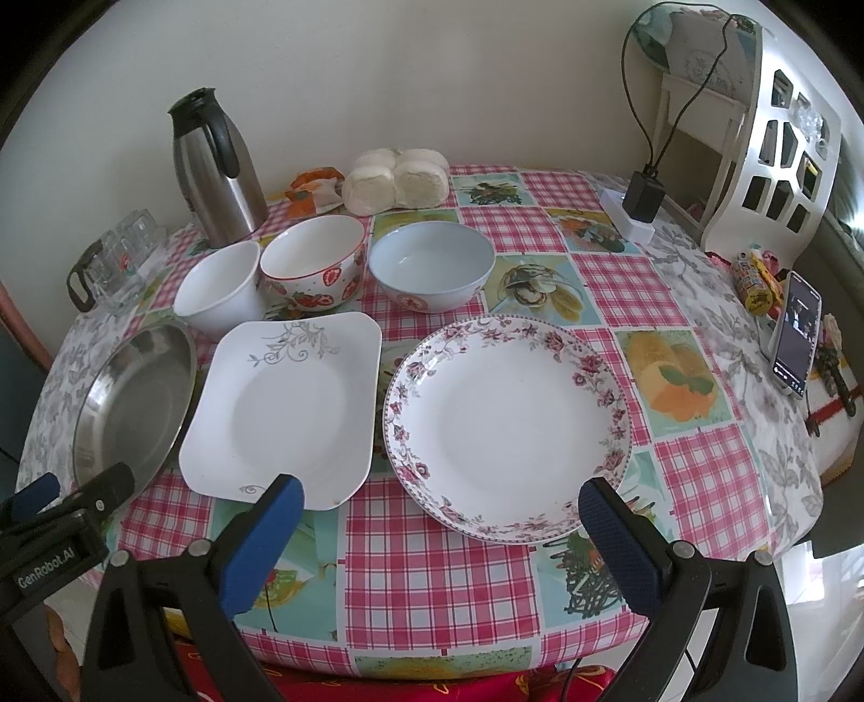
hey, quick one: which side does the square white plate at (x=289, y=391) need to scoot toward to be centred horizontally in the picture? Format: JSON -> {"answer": "right"}
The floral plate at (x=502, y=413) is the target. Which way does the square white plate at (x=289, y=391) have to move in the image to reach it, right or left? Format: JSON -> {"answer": "right"}
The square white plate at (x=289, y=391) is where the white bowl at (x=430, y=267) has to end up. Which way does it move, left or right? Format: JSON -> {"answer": "left"}
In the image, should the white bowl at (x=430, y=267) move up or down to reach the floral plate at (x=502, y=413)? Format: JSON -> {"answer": "down"}
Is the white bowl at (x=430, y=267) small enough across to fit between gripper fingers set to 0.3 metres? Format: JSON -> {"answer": true}
